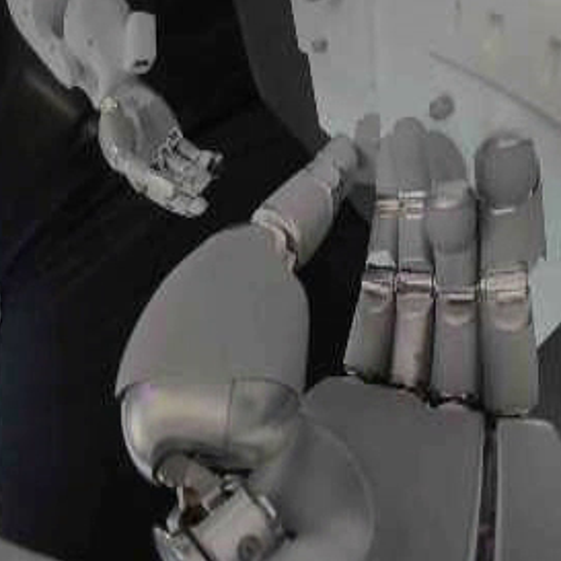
**the depth at the surface at (510,60)? (Unit: centimetres) Leave out the unit.**
9.4

**What's the distance from my viewpoint to the surface at (465,85)? (Unit: centimetres) Leave out the unit.**
13.7

**Range to the surface at (512,114)? (Unit: centimetres) Leave out the unit.**
11.4

**depth from camera for the surface at (451,91)
(Unit: centimetres) Leave out the unit.**
15.1

**What's the camera depth reading for the surface at (377,27)? (Unit: centimetres) Leave out the unit.**
18.5

**Work out how far the surface at (87,167) is from the camera's viewpoint. (Unit: centimetres) Leave out the unit.**
109.5

**How far are the surface at (510,60) and the surface at (512,114) from each other? (Unit: centimetres) Leave out the unit.**
3.0

**Is the surface at (510,79) at less than 6 centimetres from the camera?**
nope

